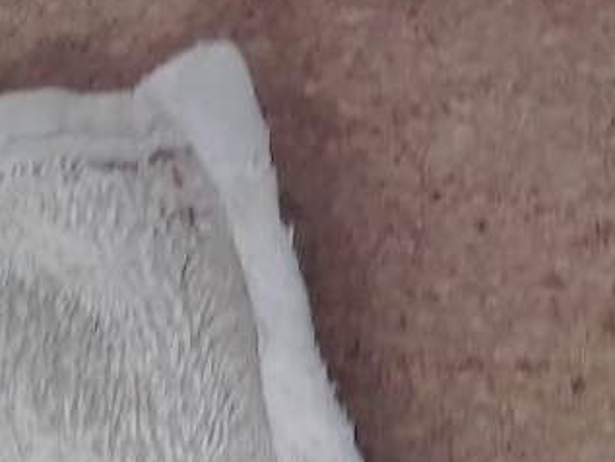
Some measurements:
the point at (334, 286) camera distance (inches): 5.0
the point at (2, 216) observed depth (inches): 5.3
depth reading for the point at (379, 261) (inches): 5.0
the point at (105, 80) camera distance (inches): 5.1
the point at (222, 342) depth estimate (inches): 5.1
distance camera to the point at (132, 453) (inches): 5.3
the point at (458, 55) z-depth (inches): 4.8
